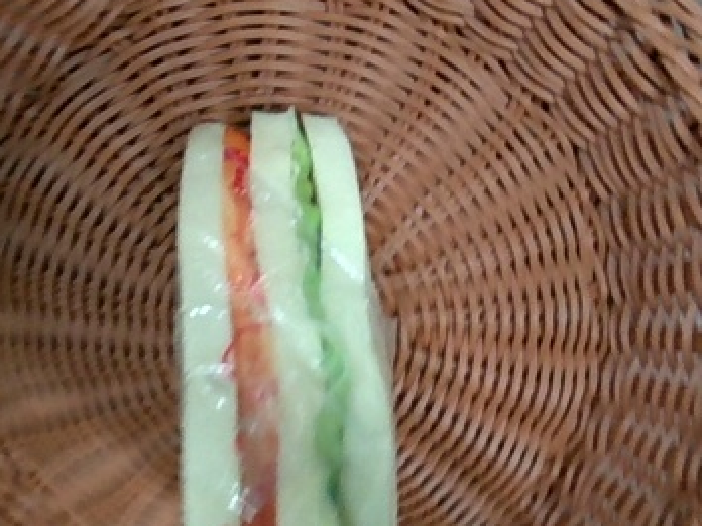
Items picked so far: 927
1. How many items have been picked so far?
927 items so far
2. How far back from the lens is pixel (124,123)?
The depth is 25.3 centimetres.
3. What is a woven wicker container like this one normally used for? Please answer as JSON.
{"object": "wicker basket", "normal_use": "holding, carrying or displaying items"}
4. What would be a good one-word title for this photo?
Sandwich
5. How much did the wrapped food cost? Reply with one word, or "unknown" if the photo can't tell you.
Unknown
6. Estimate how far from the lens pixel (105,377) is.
Estimated at 26.4 centimetres.
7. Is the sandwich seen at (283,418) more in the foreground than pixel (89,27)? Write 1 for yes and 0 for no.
1
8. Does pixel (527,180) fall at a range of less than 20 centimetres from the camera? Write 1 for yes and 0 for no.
0
